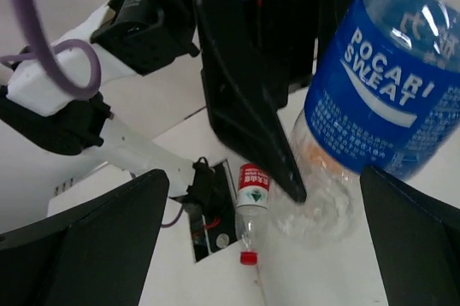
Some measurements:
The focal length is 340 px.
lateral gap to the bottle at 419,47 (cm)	5.5 to the right
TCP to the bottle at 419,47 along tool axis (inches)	0.6
